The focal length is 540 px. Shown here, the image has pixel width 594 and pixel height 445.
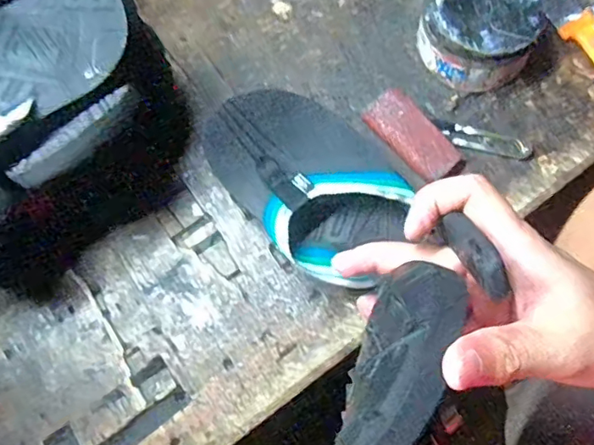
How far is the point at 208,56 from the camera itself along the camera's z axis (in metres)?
0.522

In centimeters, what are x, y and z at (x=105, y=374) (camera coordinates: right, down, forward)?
(-14.4, 11.6, 44.0)

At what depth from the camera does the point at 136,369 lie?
1.444 ft

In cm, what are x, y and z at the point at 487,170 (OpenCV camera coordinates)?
(16.9, -4.6, 45.6)

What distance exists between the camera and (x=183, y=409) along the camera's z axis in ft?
1.408

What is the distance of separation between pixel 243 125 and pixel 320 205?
9.3 cm

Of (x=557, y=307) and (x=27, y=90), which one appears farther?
(x=27, y=90)

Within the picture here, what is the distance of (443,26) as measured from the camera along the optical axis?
437mm

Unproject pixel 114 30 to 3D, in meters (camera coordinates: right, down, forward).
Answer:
(-0.122, -0.132, 0.384)

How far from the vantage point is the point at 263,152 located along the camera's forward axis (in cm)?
44.8

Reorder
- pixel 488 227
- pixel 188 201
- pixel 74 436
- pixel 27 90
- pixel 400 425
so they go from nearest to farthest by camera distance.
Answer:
pixel 400 425
pixel 488 227
pixel 27 90
pixel 74 436
pixel 188 201

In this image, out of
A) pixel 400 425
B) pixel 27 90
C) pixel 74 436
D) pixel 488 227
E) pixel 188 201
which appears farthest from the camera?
pixel 188 201

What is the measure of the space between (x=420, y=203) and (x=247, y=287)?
0.743ft

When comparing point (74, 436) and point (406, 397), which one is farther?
point (74, 436)

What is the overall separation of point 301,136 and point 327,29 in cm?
13.3

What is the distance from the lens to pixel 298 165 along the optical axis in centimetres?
45.2

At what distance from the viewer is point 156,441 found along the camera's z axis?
0.427 m

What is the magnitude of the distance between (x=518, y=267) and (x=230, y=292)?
26.7 centimetres

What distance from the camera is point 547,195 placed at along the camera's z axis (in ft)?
1.455

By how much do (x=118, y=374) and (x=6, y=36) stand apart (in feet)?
0.836

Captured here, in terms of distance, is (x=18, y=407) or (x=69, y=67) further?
(x=18, y=407)

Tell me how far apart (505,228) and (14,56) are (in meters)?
0.340

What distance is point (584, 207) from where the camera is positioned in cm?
47.7
